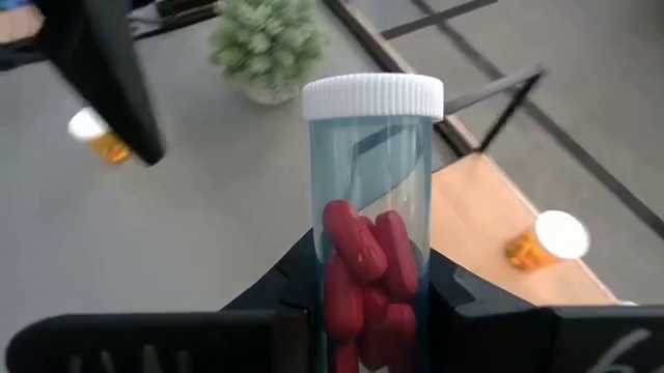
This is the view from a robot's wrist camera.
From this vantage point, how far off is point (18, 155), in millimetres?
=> roughly 444 mm
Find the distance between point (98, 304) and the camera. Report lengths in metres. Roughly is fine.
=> roughly 0.36 m
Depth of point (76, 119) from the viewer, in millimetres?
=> roughly 397 mm
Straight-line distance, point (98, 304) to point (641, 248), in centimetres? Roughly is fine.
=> roughly 175 cm
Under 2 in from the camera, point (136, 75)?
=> no
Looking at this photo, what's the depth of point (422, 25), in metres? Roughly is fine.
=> roughly 1.89 m
